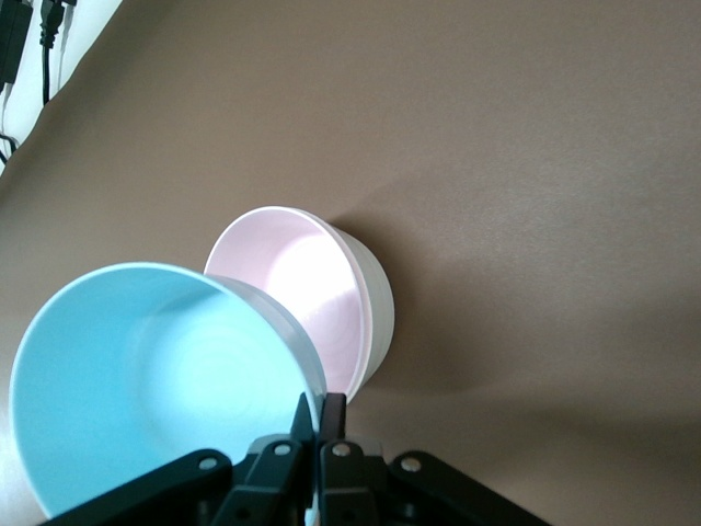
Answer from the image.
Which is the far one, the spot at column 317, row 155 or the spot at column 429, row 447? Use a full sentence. Between the spot at column 317, row 155 and the spot at column 429, row 447, the one lying at greater depth is the spot at column 317, row 155.
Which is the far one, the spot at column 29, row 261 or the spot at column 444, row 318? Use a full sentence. Between the spot at column 29, row 261 and the spot at column 444, row 318, the one lying at greater depth is the spot at column 29, row 261.
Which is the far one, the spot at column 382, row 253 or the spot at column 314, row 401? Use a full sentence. Between the spot at column 382, row 253 and the spot at column 314, row 401, the one lying at greater depth is the spot at column 382, row 253.
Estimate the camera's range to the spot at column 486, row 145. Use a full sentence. Along the camera's viewing axis, the spot at column 486, row 145 is 21.2 cm out.
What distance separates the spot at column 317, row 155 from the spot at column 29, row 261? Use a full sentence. Taking depth into account, the spot at column 317, row 155 and the spot at column 29, row 261 are 47.5 cm apart.
